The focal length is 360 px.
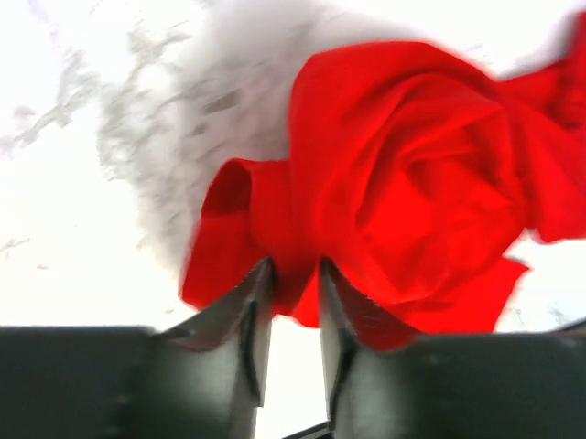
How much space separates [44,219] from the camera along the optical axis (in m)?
0.21

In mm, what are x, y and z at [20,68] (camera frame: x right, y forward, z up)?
(-145, 185, 80)

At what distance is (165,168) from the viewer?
8.83 inches

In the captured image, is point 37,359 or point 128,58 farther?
point 128,58

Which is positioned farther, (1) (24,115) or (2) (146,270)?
(2) (146,270)

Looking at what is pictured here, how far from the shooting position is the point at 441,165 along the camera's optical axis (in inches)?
11.06

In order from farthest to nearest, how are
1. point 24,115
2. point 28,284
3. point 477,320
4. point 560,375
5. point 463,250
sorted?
point 477,320 → point 463,250 → point 28,284 → point 24,115 → point 560,375

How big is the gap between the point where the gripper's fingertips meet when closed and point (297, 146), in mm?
72

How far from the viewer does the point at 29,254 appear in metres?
0.21

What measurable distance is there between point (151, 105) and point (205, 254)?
0.308 ft

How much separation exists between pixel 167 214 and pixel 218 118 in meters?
0.07

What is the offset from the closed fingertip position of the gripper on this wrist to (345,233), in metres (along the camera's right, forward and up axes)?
(0.028, 0.054, 0.011)

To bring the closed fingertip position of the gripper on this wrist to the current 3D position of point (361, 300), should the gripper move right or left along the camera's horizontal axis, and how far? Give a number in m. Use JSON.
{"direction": "right", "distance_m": 0.019}

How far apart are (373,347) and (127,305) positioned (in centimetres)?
22.4

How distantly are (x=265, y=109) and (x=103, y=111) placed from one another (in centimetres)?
9.6

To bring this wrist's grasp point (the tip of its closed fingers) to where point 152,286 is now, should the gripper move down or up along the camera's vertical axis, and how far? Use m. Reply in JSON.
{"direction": "down", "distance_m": 0.026}

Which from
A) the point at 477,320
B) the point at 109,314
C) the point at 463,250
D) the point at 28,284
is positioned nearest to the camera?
the point at 28,284

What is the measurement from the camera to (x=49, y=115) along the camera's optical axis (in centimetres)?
19.5

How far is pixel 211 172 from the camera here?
0.23m

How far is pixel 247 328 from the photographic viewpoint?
0.10 metres

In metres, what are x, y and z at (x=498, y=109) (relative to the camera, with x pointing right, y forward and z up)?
(0.148, 0.263, 0.083)

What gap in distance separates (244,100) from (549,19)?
0.26 metres

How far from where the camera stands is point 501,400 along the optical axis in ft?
0.10

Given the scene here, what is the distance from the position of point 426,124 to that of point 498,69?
0.323 feet

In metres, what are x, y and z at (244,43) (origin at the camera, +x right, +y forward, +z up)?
(-0.033, 0.217, 0.108)

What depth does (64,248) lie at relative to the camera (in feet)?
0.72

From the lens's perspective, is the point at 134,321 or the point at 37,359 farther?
the point at 134,321
